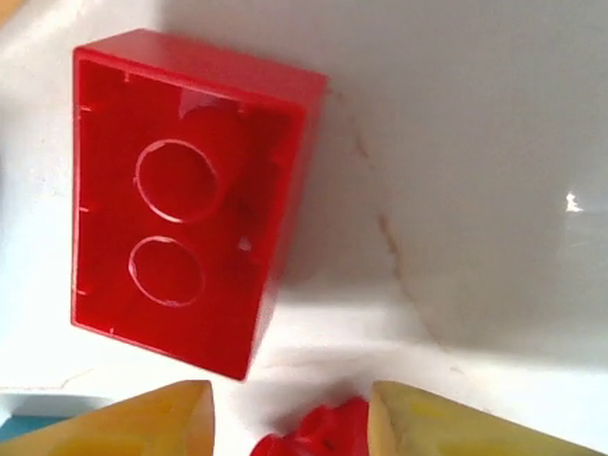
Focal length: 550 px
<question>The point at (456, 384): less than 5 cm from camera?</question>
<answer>no</answer>
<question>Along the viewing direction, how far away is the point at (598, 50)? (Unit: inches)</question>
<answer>3.0 in</answer>
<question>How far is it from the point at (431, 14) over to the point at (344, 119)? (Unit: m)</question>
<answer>0.021 m</answer>
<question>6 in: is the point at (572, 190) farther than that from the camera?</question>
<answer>no</answer>
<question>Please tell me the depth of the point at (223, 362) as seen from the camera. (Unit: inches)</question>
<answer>3.5 in</answer>
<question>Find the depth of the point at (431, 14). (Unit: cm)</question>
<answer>8.0 cm</answer>
